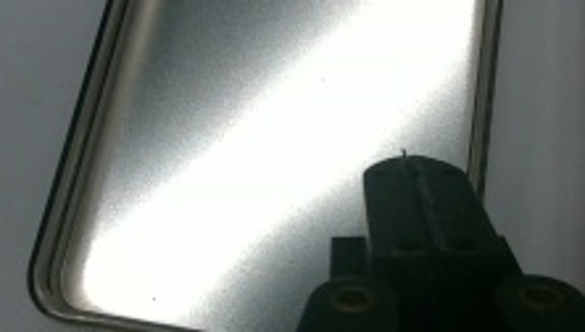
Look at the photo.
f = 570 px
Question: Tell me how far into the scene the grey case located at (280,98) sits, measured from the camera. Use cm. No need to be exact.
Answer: 12 cm

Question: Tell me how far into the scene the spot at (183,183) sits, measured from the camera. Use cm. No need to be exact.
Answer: 12 cm

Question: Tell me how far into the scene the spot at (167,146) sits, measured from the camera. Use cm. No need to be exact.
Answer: 12 cm

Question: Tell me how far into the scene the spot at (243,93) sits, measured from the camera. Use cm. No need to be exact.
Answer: 12 cm

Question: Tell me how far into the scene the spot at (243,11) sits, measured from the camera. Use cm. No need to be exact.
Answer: 13 cm

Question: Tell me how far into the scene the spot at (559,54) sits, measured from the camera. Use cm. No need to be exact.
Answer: 12 cm

